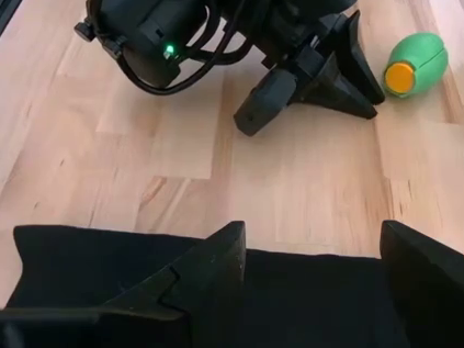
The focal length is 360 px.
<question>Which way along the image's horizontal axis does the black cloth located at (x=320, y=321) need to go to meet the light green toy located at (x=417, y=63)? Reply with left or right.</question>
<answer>Right.</answer>
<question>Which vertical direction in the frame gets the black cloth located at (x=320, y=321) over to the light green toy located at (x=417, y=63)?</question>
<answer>Up.</answer>
